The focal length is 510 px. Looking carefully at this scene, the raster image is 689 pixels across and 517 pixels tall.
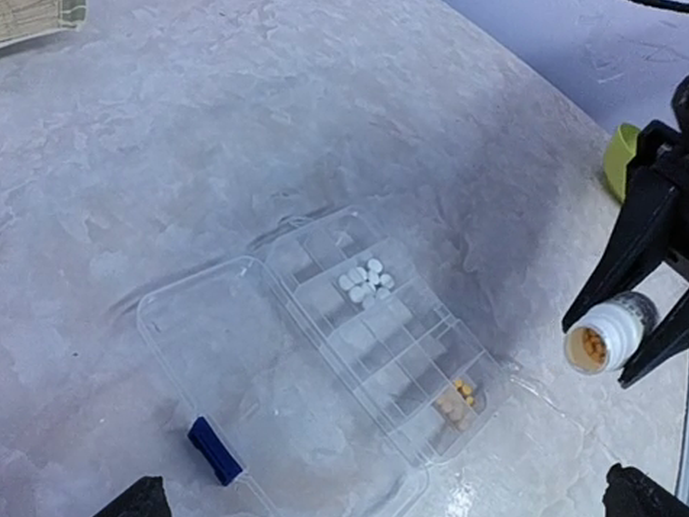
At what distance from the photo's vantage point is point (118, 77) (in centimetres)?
28.3

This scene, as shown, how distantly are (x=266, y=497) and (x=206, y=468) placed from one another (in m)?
0.025

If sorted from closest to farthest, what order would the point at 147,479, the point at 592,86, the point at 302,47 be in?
the point at 147,479, the point at 302,47, the point at 592,86

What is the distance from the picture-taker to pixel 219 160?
277 mm

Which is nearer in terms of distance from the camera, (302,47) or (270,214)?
(270,214)

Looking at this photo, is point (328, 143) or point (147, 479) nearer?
point (147, 479)

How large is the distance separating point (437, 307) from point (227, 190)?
0.130 metres

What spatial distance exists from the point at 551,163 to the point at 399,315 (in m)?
0.265

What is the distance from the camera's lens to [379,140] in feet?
1.135

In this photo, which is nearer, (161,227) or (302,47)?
(161,227)

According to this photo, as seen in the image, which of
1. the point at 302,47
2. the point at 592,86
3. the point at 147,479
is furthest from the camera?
the point at 592,86

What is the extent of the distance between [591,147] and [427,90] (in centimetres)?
21.8

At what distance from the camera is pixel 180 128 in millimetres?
279

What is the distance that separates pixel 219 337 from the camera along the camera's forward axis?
0.709 ft

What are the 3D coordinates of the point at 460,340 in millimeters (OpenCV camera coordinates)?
(62, 44, 269)

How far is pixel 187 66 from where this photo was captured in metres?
0.314

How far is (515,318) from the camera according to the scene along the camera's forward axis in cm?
29.8

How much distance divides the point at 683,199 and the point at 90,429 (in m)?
0.257

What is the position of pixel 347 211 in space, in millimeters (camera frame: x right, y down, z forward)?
(2, -27, 293)

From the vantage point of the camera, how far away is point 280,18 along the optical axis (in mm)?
397

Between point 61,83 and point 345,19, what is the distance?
10.83 inches

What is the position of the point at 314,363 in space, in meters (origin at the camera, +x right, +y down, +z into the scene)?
(-0.014, 0.047, 0.227)

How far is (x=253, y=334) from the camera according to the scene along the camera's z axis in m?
0.224
